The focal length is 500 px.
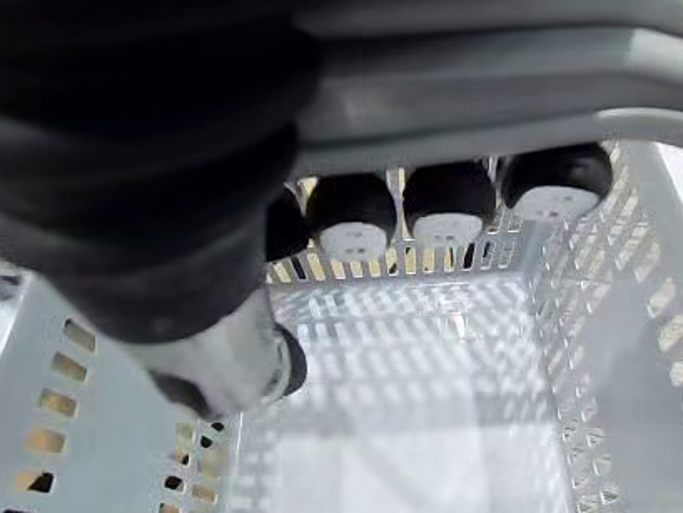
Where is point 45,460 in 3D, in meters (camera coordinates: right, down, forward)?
(-0.108, 0.075, 0.187)

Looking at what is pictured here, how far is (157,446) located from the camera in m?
0.26

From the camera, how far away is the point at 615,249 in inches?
9.33

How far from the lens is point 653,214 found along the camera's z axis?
7.66 inches

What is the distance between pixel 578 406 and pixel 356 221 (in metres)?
0.26

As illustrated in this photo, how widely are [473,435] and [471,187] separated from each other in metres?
0.28

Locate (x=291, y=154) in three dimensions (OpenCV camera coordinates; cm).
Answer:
(-0.7, -1.4, 6.8)

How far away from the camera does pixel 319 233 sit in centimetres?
10.2

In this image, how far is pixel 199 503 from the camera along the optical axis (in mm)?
288

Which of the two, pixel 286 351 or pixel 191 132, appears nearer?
pixel 191 132

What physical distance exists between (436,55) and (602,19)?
21 millimetres

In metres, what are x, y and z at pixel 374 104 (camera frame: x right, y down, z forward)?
(0.005, -0.021, 0.069)

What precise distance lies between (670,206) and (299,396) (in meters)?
0.26

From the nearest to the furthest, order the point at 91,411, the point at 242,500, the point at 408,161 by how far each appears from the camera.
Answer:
the point at 408,161
the point at 91,411
the point at 242,500

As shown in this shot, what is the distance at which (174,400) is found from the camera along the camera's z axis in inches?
3.53

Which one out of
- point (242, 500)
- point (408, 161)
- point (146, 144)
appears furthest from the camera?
point (242, 500)

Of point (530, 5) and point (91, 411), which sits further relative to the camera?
point (91, 411)

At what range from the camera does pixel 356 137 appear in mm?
72

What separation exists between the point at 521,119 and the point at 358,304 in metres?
0.33

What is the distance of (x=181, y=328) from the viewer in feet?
0.24

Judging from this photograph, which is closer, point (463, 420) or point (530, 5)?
point (530, 5)

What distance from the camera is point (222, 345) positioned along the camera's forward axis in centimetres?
7.9

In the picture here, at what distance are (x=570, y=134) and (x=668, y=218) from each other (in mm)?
143
